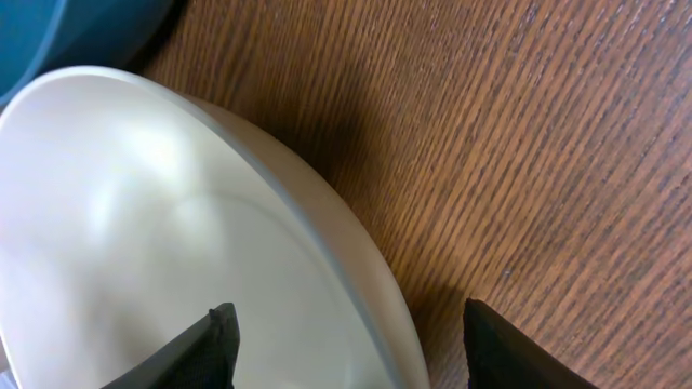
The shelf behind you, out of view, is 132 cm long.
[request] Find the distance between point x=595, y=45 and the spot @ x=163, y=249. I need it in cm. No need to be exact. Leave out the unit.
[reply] 17
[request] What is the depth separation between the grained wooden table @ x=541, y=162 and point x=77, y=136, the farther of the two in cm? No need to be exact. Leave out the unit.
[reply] 4
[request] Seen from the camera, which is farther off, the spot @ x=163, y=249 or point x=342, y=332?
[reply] spot @ x=163, y=249
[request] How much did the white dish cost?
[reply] Can't tell from the photo
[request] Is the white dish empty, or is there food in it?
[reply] The part of the white dish in view looks empty.
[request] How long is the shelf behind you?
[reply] The shelf is 132 cm long.
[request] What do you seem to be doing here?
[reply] Reaching for a white dish
